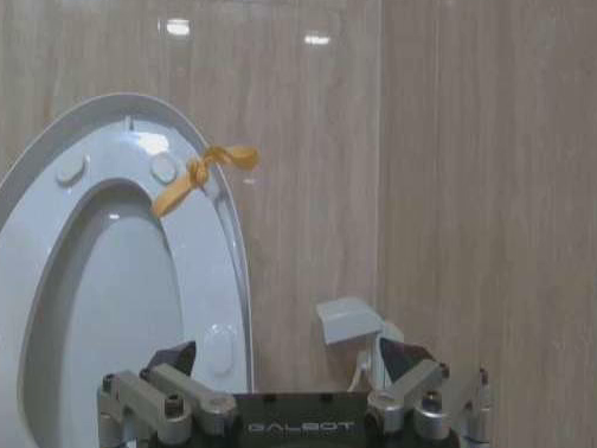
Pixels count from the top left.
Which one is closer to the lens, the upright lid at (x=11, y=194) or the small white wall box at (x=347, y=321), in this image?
upright lid
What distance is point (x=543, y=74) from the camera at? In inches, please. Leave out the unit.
16.0
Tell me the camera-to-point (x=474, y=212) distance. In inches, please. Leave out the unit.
20.2
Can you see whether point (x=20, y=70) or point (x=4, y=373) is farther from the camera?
point (x=20, y=70)
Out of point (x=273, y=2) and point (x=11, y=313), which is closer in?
point (x=11, y=313)
